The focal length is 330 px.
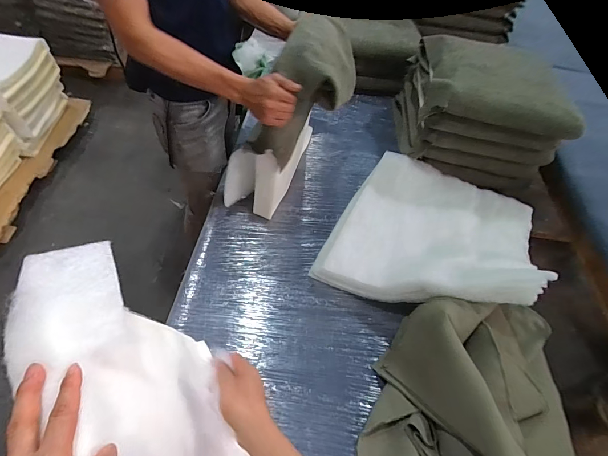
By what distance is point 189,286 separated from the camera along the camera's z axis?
33.03 inches

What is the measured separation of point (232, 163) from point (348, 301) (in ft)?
1.529

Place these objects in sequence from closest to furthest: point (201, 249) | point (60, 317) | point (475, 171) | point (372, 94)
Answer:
point (60, 317) → point (201, 249) → point (475, 171) → point (372, 94)

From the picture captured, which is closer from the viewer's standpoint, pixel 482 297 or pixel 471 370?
pixel 471 370

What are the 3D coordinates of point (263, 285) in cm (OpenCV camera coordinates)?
(-10.5, 14.7, 85.4)

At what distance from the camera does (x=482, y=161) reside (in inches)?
41.04

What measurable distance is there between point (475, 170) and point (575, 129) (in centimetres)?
26.6

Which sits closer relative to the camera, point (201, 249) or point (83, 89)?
point (201, 249)

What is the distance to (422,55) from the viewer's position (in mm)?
1132

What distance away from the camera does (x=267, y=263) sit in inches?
35.32

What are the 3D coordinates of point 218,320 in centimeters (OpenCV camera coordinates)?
(-20.1, 21.7, 78.3)

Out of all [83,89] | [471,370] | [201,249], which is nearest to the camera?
[471,370]

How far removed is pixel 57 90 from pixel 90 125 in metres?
0.241

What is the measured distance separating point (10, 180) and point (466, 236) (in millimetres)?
2027

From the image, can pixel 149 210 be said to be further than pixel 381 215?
Yes

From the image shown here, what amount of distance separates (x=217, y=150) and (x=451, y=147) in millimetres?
735

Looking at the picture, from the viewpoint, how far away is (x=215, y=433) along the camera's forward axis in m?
0.556

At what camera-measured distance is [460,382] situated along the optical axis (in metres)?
0.611

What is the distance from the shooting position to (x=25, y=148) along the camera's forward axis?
5.529ft

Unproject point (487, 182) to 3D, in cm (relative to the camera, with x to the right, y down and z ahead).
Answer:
(59.2, -14.8, 107.1)

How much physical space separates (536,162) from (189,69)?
39.81 inches

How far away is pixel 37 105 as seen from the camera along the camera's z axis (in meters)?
1.736

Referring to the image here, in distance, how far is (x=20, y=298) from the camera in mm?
390
